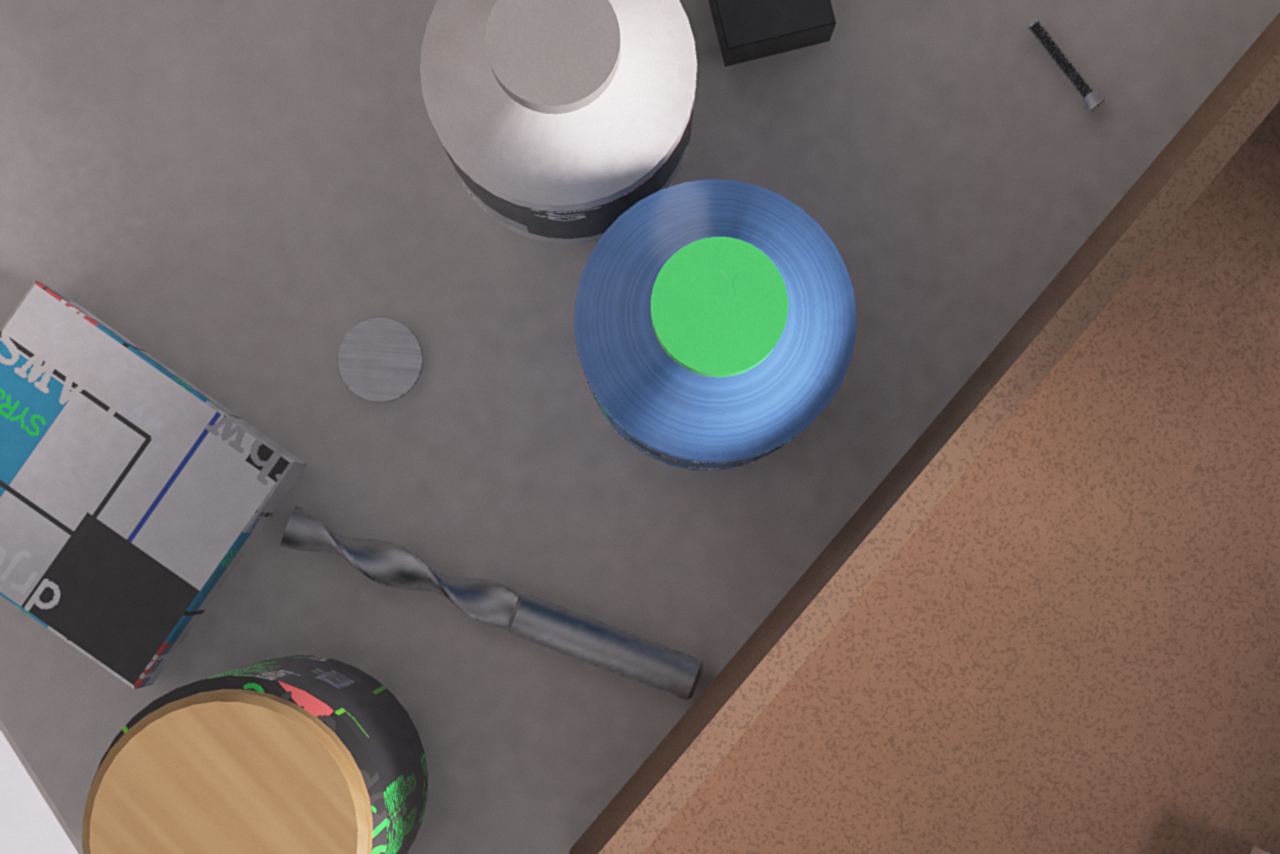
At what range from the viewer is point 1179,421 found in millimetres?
798

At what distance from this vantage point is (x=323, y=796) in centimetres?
64.9

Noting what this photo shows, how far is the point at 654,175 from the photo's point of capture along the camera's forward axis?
728 mm

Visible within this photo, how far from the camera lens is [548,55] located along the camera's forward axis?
0.670 metres

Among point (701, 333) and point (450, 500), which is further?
point (450, 500)

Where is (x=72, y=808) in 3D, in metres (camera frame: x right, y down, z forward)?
(-0.149, 0.100, 0.798)

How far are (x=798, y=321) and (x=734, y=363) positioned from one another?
0.029 m

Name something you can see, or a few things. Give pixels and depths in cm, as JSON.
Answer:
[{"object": "bottle", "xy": [560, 106], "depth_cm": 67.2}, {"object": "bolt", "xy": [1070, 72], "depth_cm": 80.0}]

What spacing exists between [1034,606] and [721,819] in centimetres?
9.9

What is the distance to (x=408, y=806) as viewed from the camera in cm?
72.7

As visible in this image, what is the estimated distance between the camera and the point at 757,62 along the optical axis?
80.5 centimetres

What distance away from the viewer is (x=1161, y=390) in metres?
0.798

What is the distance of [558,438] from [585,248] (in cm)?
5.1

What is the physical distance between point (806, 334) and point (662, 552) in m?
0.130

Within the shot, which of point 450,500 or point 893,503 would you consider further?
point 450,500

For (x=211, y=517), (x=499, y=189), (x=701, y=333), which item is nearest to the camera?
(x=701, y=333)

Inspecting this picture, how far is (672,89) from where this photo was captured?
2.311ft

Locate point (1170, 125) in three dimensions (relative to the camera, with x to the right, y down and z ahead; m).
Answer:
(0.141, -0.080, 0.804)
